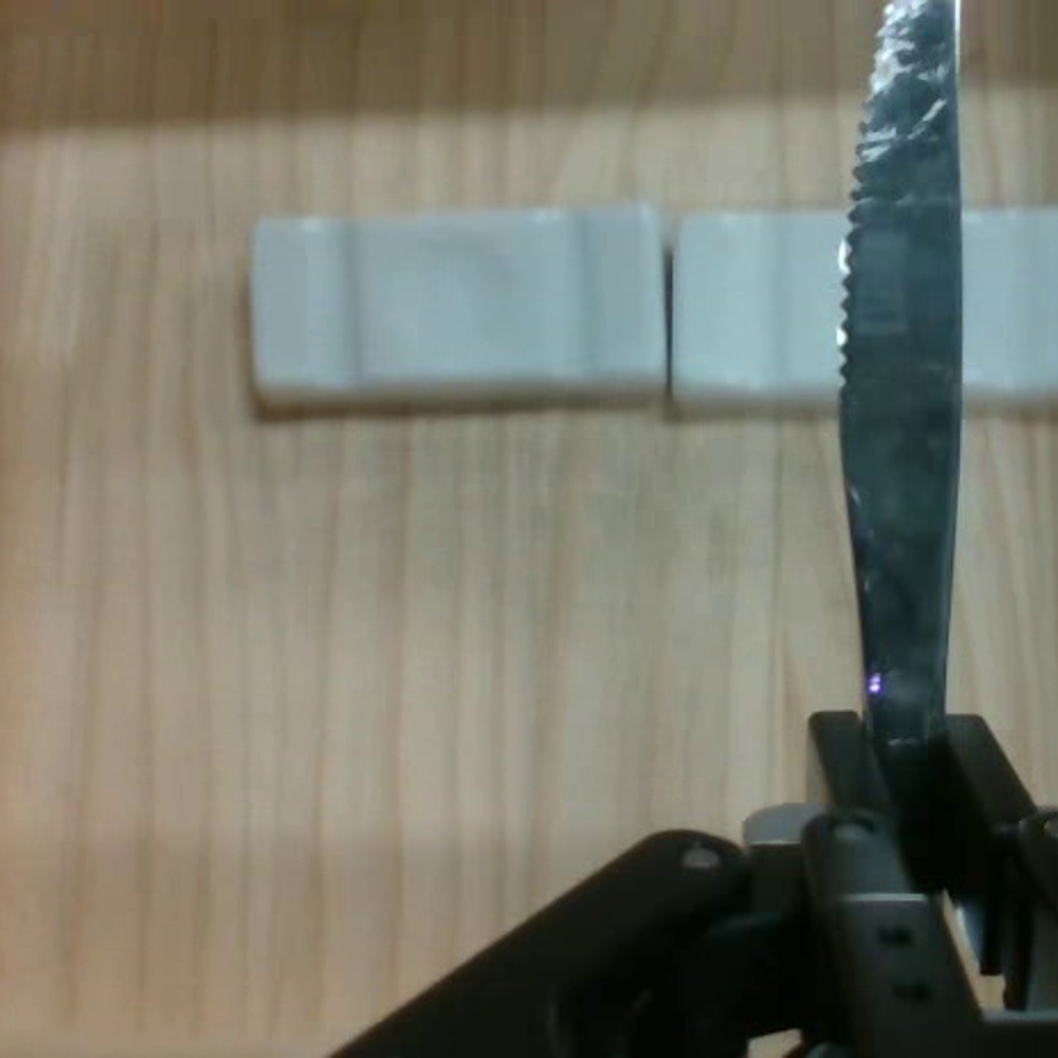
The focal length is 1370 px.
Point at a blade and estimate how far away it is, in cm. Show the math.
Location: (904, 249)
Edges: (844, 372), (961, 372)
Span in the image = 961 - 844 = 117 px
Actual span ≈ 1.4 cm
Distance from the camera = focal length * actual span / span in the image = 1370 * 1.4 / 117 = 16.4 cm
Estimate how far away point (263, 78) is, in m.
0.392
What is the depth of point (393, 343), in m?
0.361
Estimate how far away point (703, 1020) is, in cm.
12.9
